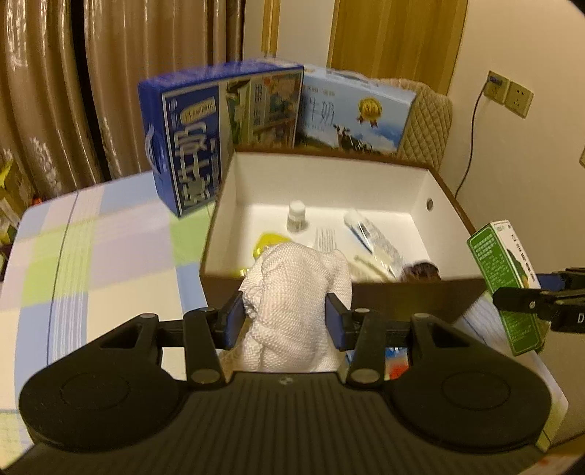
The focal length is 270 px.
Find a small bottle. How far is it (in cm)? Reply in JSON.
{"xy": [296, 216], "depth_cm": 41.9}
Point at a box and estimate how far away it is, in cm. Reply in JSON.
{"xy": [329, 183], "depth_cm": 45.2}
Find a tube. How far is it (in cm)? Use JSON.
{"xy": [369, 234], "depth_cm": 42.7}
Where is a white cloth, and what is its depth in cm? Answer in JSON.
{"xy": [296, 303], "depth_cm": 13.2}
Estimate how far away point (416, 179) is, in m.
0.443
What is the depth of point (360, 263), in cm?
37.5
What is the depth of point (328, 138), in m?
0.543
